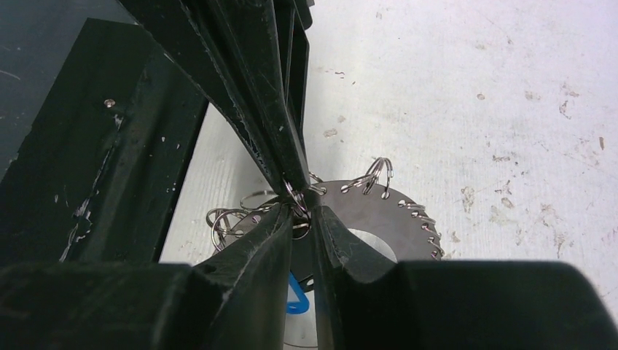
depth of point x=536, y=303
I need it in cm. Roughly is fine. About 3 centimetres.
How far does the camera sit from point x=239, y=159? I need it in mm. About 258 millimetres.
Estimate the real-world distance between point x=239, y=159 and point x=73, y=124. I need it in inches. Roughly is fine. About 6 inches.
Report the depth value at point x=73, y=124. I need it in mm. About 261 millimetres.
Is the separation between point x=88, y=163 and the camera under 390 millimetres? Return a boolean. True
